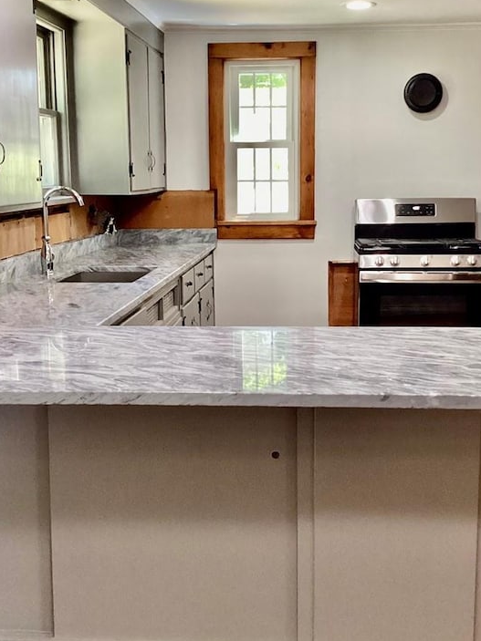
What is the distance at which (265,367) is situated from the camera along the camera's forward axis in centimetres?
189

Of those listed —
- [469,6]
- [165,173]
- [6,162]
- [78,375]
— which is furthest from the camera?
[165,173]

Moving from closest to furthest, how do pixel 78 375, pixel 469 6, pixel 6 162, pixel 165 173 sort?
pixel 78 375 < pixel 6 162 < pixel 469 6 < pixel 165 173

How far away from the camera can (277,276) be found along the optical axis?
18.0 ft

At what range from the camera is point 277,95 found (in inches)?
211

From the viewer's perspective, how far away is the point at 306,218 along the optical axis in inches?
213

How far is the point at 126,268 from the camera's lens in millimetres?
4091

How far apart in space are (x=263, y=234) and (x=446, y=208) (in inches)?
50.8

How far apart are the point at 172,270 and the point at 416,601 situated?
2.42 metres

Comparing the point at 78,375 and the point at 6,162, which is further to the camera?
the point at 6,162

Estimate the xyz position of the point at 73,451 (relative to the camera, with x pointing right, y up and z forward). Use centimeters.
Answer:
(-43, -33, 196)

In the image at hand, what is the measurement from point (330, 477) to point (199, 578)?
443 millimetres

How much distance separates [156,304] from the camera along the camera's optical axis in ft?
11.8

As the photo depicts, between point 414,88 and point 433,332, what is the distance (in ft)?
10.9

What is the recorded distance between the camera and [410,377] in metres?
1.78

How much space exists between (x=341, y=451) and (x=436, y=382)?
300mm

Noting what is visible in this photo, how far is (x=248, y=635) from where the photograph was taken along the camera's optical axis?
2.00m

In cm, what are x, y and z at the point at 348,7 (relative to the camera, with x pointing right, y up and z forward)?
(65, 189, 458)

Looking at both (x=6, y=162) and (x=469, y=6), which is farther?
(x=469, y=6)

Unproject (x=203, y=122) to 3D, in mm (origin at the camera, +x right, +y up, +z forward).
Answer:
(-265, 1403, 5395)

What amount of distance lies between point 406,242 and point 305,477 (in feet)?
11.5

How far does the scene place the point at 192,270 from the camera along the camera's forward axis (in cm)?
457

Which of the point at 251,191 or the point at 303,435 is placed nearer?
the point at 303,435
